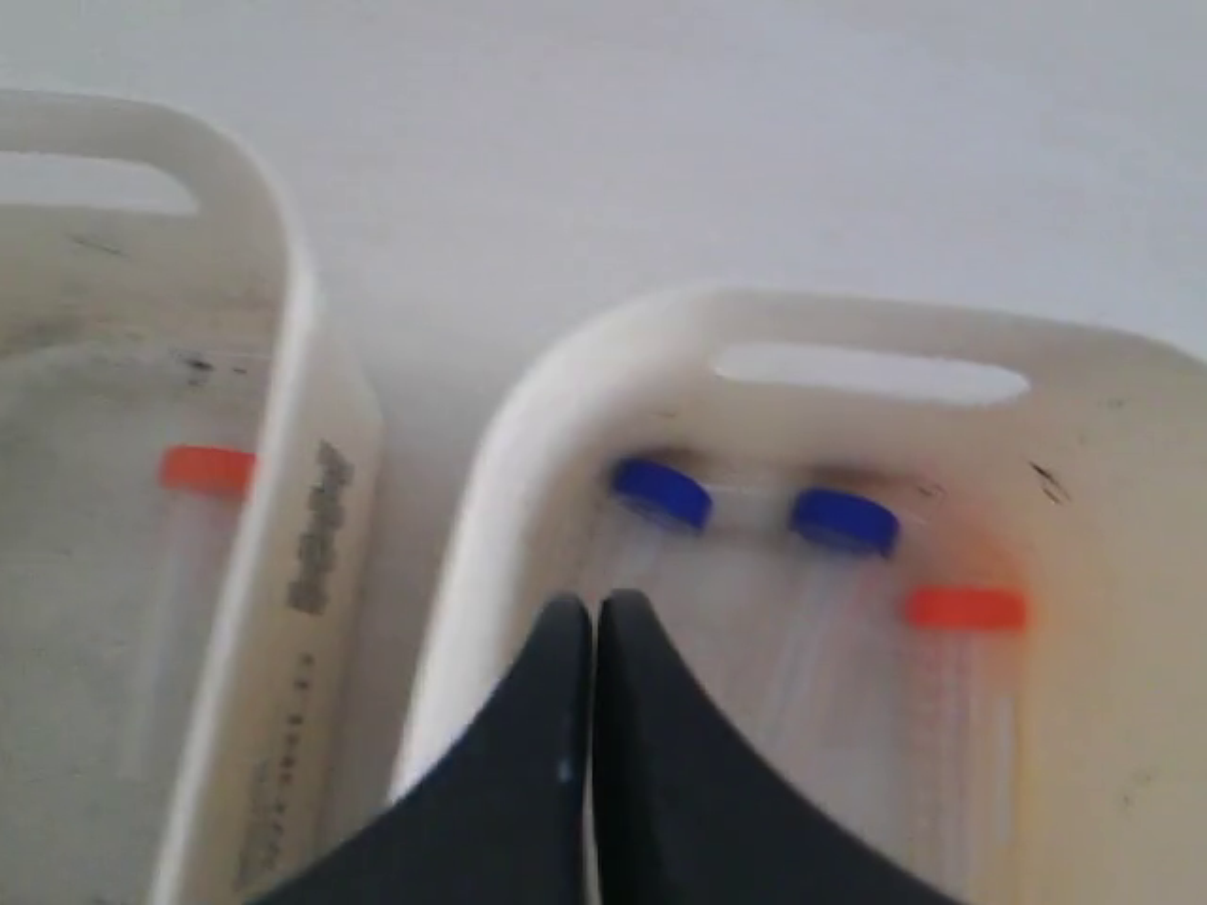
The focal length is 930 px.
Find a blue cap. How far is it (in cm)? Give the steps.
Pixel: (659, 493)
Edge pixels: (616, 469), (710, 516)
Apparent size = √((710 - 616)² + (516 - 469)²) = 105 px
Actual size ≈ 3.5 cm
Distance = focal length · actual size / apparent size = 930 · 3.5 / 105 = 31.0 cm
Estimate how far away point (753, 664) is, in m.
0.311
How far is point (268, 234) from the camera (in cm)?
21.7
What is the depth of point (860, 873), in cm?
6.2
